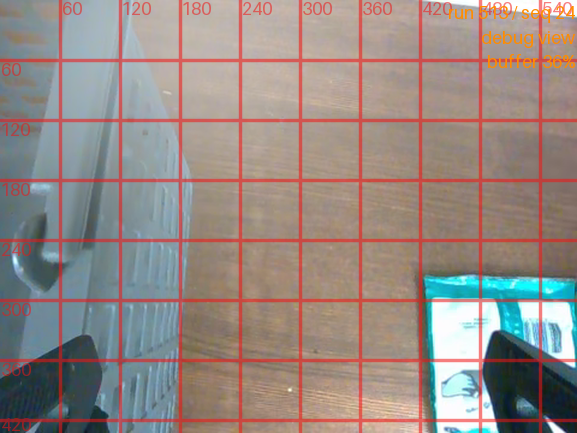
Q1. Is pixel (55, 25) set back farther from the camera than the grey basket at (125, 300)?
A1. yes

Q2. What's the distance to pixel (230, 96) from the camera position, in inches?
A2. ~16.8 inches

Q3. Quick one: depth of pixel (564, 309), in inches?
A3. ~14.0 inches

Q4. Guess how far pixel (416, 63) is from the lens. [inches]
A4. ~16.9 inches

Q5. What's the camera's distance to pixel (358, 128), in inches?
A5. ~16.3 inches

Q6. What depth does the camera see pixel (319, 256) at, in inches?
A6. ~15.2 inches

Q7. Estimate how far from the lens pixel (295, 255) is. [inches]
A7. ~15.2 inches

